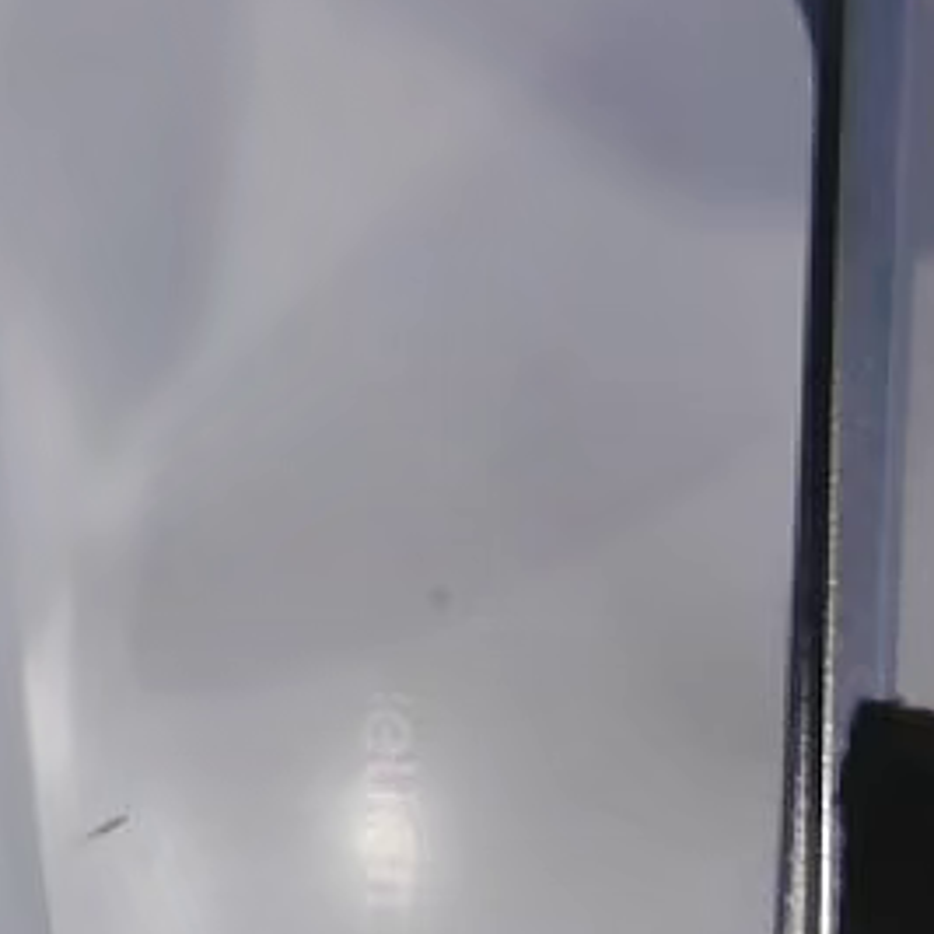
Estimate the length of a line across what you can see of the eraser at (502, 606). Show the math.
True size ≈ 6.3 cm
Endpoints: (22, 606), (788, 606)
Apparent size = 788 − 22 = 766 px
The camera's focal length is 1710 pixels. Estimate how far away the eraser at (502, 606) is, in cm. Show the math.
Distance from the camera = focal length × true size / apparent size = 1710 × 6.3 / 766 = 14.1 cm
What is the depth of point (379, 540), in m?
0.138
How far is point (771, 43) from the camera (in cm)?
12.2
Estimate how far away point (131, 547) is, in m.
0.141
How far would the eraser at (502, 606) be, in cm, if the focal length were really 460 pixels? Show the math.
Distance from the camera = focal length × true size / apparent size = 460 × 6.3 / 766 = 3.8 cm
